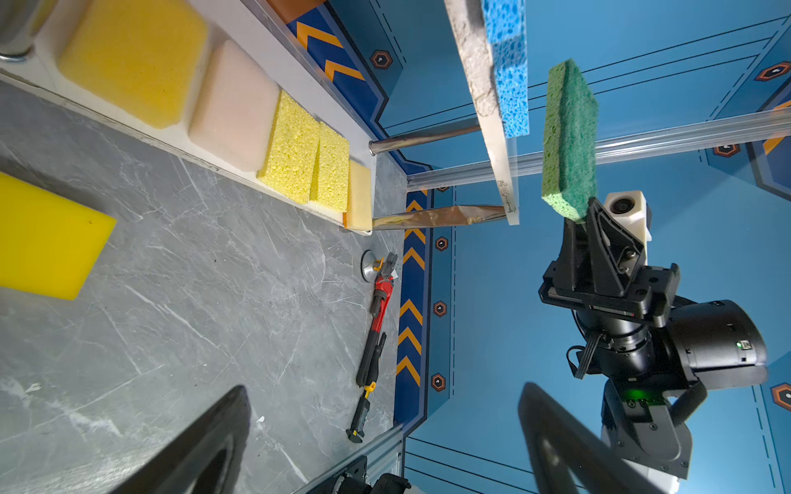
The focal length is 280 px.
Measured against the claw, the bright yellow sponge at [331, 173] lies left.
